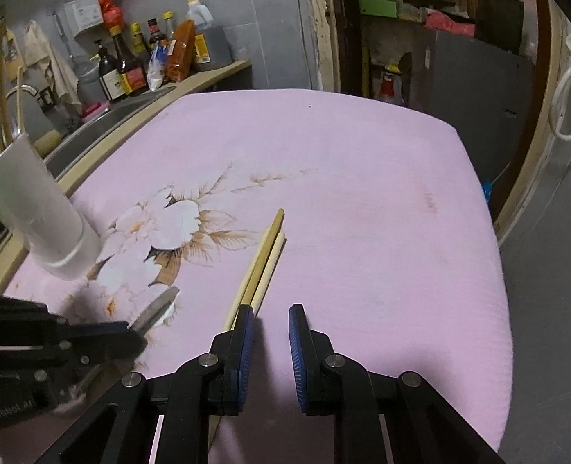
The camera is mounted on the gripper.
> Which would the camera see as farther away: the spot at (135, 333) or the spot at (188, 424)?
The spot at (135, 333)
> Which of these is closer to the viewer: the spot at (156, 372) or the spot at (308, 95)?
The spot at (156, 372)
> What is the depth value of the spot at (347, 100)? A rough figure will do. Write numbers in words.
Two hundred ninety-six millimetres
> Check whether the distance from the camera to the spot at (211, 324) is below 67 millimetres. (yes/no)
No
